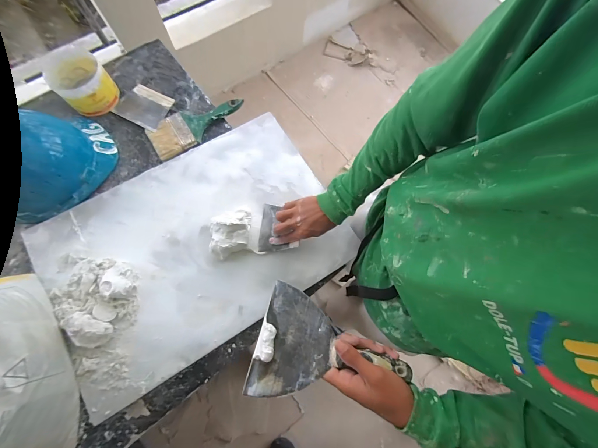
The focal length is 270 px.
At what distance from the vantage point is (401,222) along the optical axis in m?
0.394

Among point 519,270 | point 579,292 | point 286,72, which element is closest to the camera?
point 579,292

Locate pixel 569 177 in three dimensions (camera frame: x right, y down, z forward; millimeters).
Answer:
(181, -31, 182)

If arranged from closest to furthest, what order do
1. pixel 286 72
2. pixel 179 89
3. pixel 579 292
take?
pixel 579 292 → pixel 179 89 → pixel 286 72

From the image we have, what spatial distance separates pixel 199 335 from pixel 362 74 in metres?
1.756

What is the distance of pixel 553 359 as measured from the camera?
214 millimetres

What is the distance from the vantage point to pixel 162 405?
0.500 m

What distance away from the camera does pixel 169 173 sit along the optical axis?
61.4 cm

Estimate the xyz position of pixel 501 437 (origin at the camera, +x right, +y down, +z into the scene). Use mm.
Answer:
(225, 237, 301)

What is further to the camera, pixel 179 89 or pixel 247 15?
pixel 247 15

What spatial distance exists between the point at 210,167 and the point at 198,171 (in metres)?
0.028

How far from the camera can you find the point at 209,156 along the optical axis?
630 millimetres

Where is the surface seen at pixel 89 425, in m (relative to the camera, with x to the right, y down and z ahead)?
(-0.374, 0.360, 0.486)

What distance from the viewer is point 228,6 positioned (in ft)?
4.536

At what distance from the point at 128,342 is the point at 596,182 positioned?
0.666 meters

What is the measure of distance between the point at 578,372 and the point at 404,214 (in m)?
0.232

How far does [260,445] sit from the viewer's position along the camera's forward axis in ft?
3.873

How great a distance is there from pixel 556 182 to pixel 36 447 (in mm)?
720

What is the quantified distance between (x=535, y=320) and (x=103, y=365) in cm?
64.5

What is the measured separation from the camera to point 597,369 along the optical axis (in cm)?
18.8

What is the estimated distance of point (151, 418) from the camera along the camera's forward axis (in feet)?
1.619

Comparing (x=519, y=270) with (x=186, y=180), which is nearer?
(x=519, y=270)

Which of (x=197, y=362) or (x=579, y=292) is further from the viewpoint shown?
(x=197, y=362)
